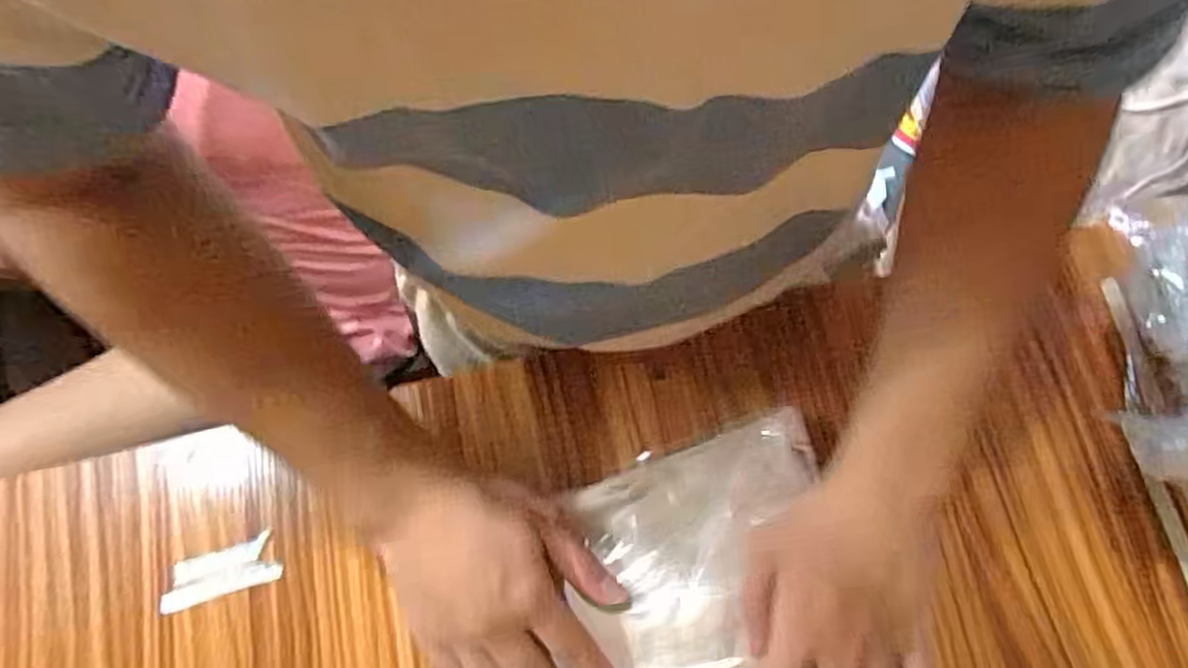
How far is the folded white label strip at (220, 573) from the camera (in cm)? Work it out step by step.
Edges: (159, 602), (282, 563)
Real size ≈ 8.5 cm
Apparent size = √((282 - 159)² + (602 - 563)²) = 129 px
Focal length ≈ 740 px
Depth = focal length · real size / apparent size = 740 · 8.5 / 129 = 48.8 cm
